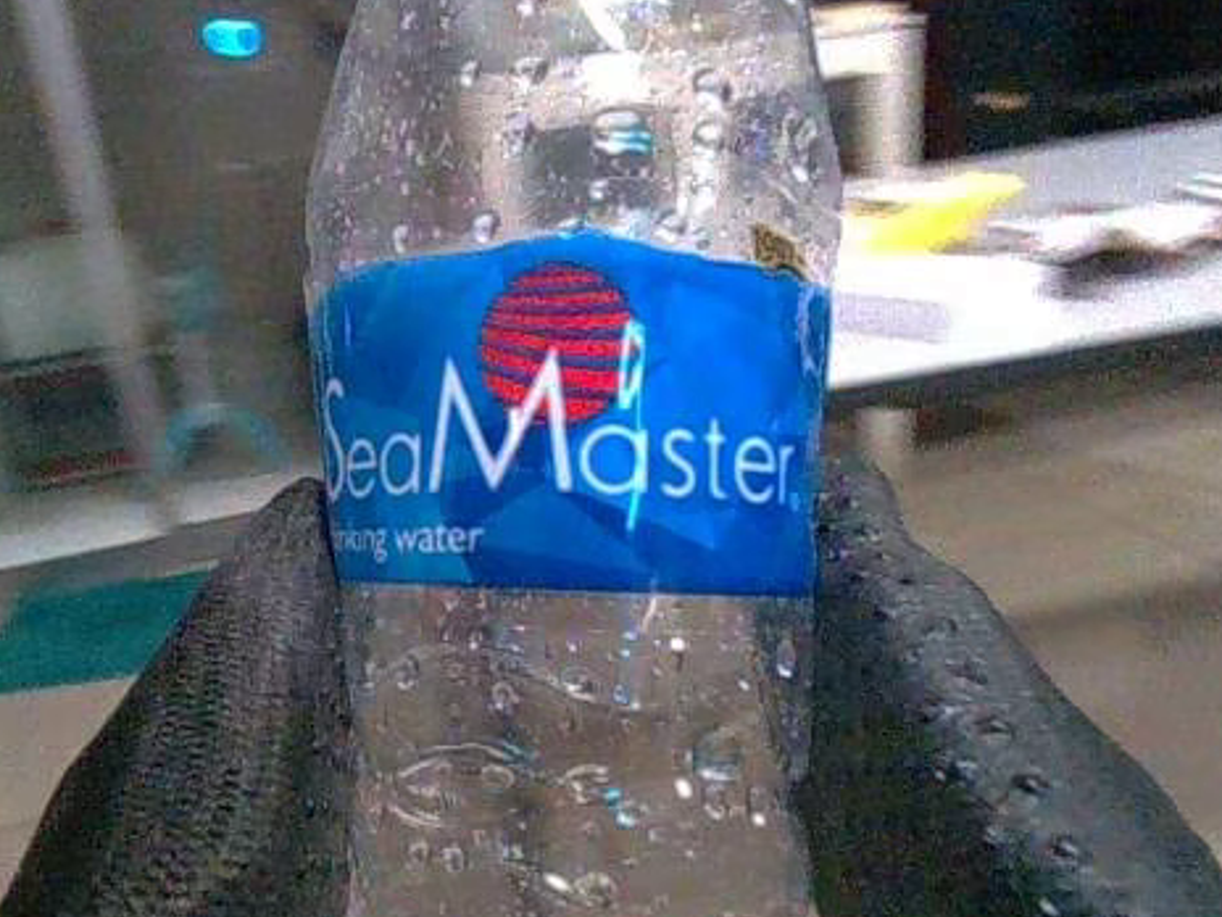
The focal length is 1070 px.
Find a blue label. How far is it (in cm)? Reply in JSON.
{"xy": [570, 412], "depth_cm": 7.6}
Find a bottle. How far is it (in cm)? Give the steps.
Pixel: (575, 188)
Edge pixels: (325, 450), (817, 450)
Apparent span = 817 - 325 = 492 px
Physical span: about 3.9 cm
Depth = focal length * physical span / apparent span = 1070 * 3.9 / 492 = 8.5 cm
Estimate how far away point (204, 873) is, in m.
0.059
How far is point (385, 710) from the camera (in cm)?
8.4
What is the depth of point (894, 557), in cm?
8.0
